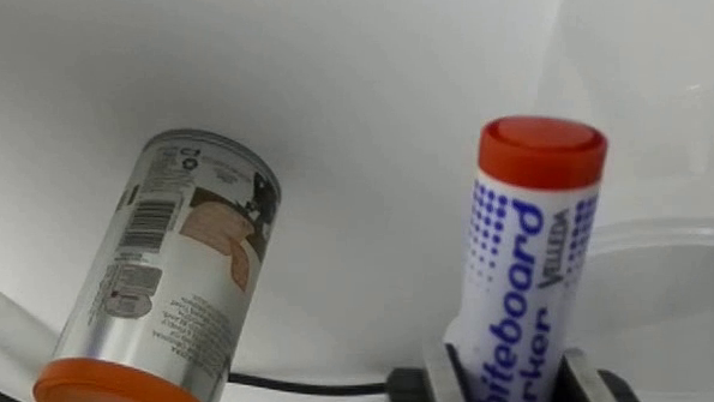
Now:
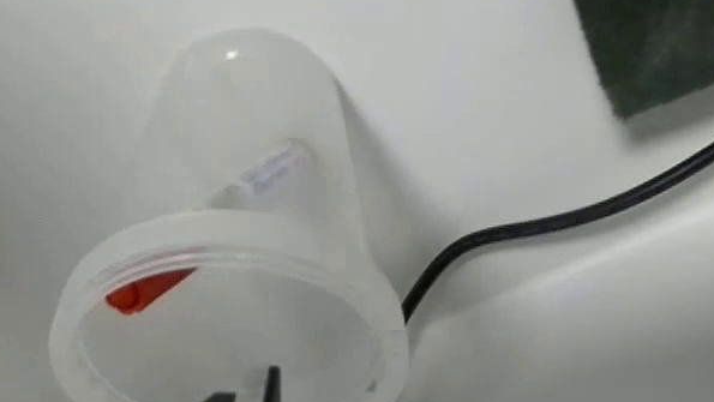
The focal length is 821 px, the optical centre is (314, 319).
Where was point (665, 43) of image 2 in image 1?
out of view
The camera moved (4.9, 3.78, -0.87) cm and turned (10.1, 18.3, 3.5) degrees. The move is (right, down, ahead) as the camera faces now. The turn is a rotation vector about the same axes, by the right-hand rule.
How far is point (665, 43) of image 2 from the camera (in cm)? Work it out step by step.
Match in image 1: out of view, so can't triangulate
Depth by eye ≈ 28.9 cm
